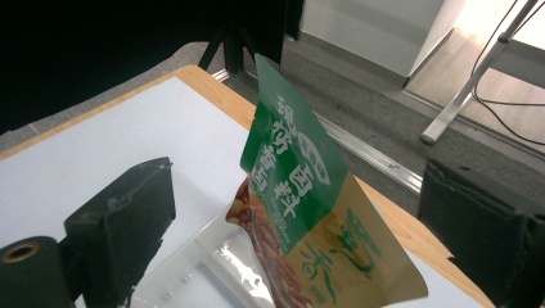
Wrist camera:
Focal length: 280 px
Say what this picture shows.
The picture shows a robot gripper's two dark fingers on either side of a green and tan food packet above a white table.

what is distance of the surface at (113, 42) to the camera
112 centimetres

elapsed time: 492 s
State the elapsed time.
The elapsed time is 492 s.

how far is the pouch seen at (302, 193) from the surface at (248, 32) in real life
143 centimetres

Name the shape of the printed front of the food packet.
Roughly rectangular

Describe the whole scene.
A green and tan food packet with Chinese writing stands tilted in a clear plastic container on a white tabletop with a wooden edge. Dark gripper fingers reach in from the left and right sides. Behind the table are a grey carpeted floor, a metal strip and some cables.

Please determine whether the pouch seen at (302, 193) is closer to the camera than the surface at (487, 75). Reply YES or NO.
YES

